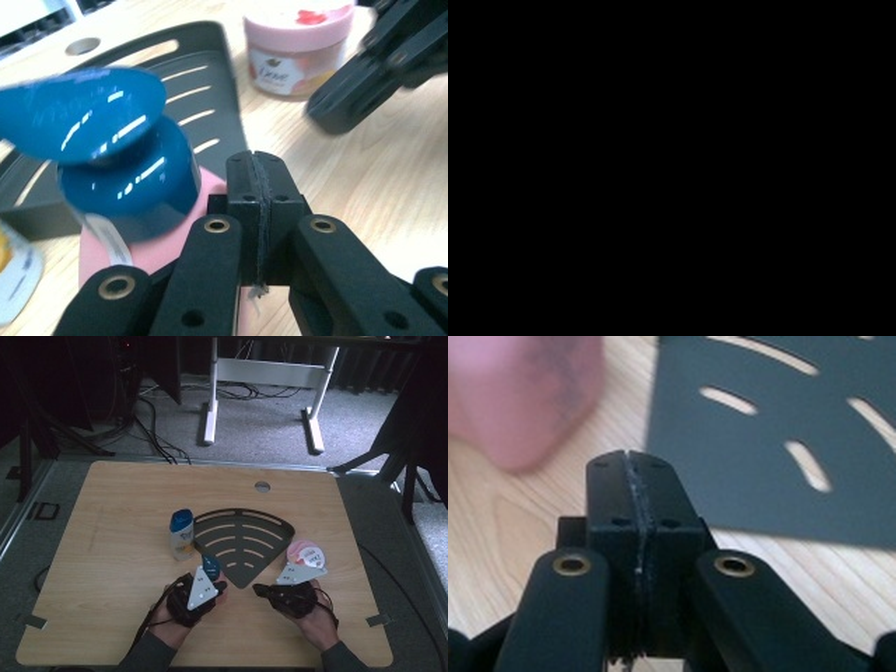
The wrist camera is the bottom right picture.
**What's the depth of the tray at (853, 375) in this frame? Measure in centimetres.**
23.4

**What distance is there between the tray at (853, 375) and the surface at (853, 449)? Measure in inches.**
1.7

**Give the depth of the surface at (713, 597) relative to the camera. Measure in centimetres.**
7.0

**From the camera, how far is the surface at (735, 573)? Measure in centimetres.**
7.6

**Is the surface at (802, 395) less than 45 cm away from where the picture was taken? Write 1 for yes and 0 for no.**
1

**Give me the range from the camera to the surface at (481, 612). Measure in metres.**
0.158

